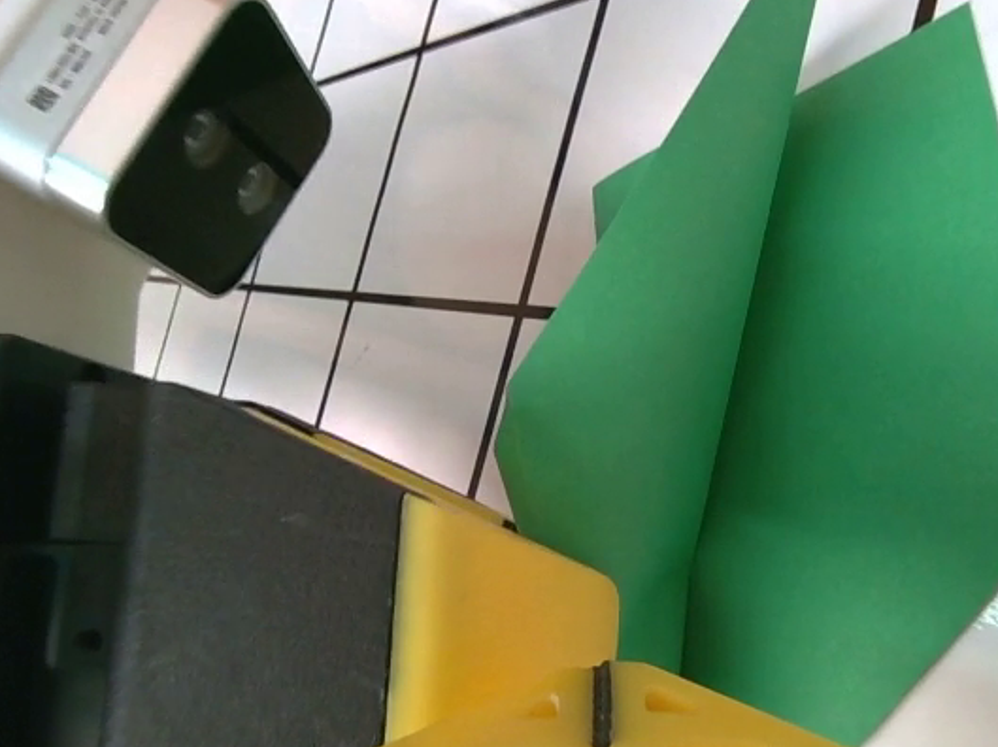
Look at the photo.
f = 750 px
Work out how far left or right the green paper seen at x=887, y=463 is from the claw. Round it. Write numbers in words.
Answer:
right: two inches
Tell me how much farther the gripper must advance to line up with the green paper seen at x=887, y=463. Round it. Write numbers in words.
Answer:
two inches
